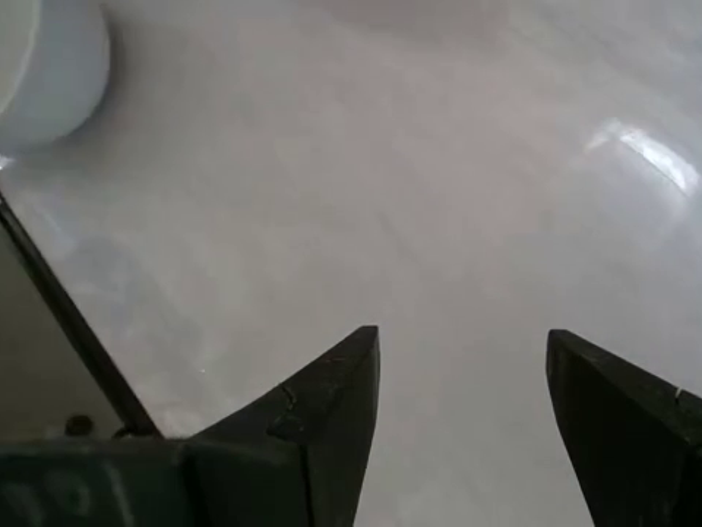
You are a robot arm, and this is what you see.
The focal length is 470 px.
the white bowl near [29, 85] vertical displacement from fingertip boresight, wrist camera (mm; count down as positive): -59
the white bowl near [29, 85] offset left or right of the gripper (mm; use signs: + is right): -247
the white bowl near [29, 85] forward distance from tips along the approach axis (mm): 207
